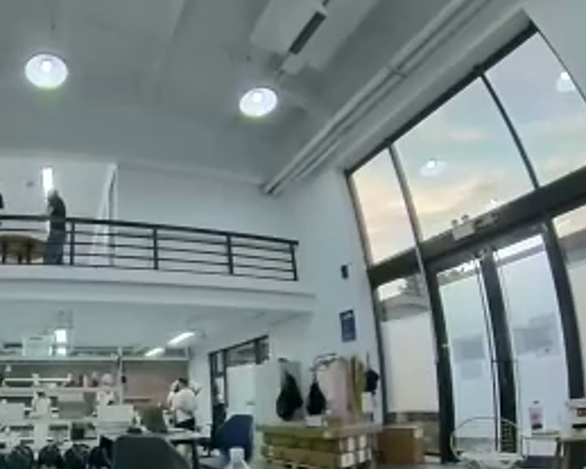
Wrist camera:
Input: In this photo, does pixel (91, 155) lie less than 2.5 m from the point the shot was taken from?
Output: No
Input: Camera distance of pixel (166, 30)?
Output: Pixel (166, 30) lies at roughly 4.27 m from the camera.
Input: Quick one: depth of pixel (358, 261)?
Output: The depth of pixel (358, 261) is 5.45 m.
